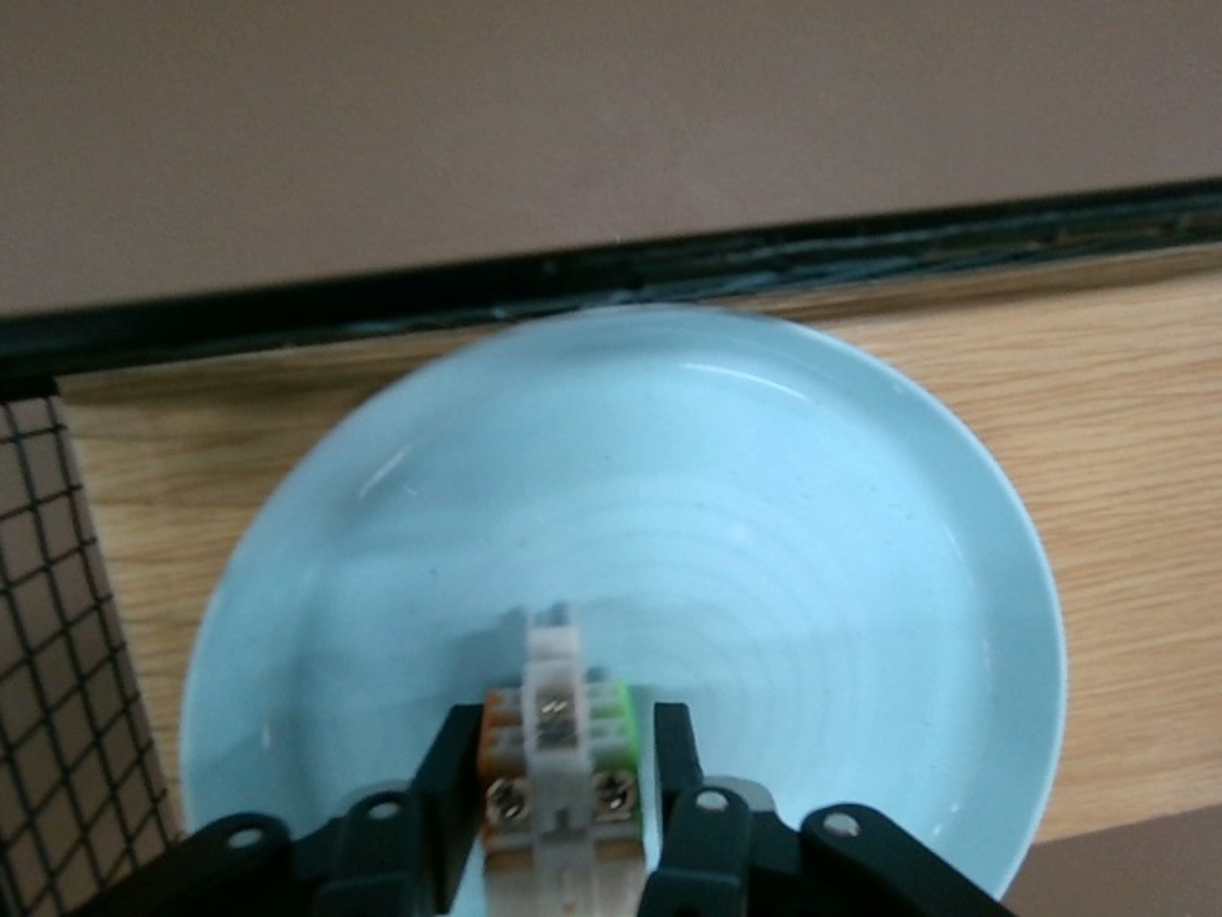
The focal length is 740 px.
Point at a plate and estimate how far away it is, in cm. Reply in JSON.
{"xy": [791, 553], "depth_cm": 16.9}
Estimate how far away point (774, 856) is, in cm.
11.0
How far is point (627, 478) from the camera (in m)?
0.161
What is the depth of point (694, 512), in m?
0.164
